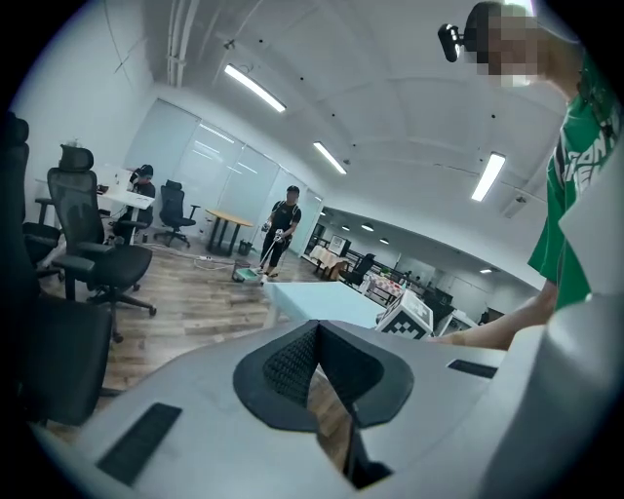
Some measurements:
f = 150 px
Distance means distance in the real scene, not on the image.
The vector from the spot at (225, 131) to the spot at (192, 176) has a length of 1.19 meters.
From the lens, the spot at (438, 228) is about 3.01 meters away.
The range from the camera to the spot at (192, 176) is 2.25 meters.
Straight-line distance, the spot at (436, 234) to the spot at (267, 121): 4.96 meters.
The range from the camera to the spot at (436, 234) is 3.03 meters.
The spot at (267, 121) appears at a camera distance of 2.82 meters.
